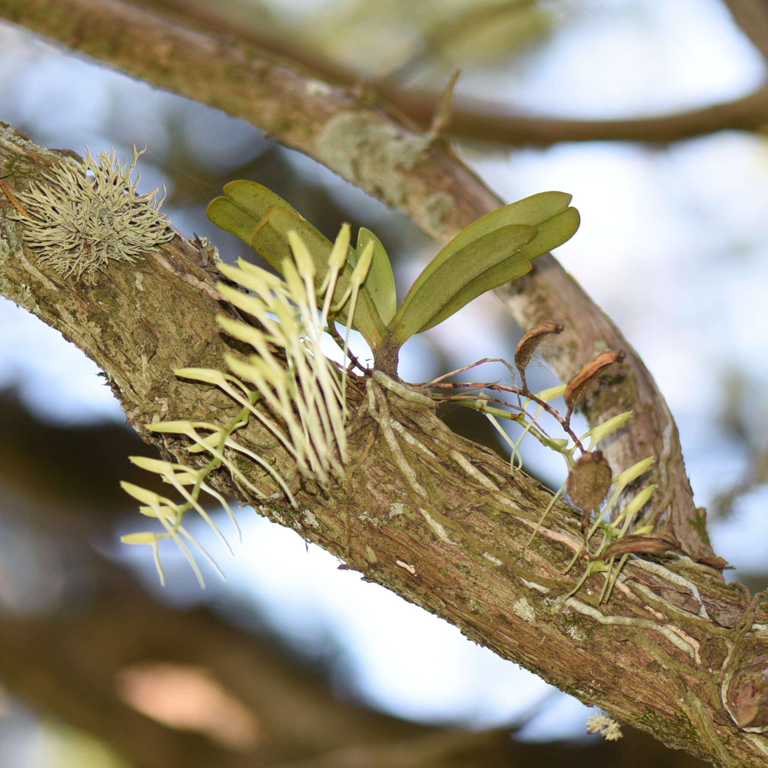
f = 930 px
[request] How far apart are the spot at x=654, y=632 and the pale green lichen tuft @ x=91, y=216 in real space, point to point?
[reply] 184 millimeters.
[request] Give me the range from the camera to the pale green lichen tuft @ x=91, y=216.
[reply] 249 millimeters.
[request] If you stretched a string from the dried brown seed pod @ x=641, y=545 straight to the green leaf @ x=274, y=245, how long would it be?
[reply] 121 millimeters.
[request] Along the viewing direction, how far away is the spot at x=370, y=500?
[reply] 245 millimeters.
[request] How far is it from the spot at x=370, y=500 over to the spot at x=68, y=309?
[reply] 98 millimeters.
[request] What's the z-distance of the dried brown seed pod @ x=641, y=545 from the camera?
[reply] 225 millimeters.
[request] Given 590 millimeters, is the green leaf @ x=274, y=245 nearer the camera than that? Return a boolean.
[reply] True
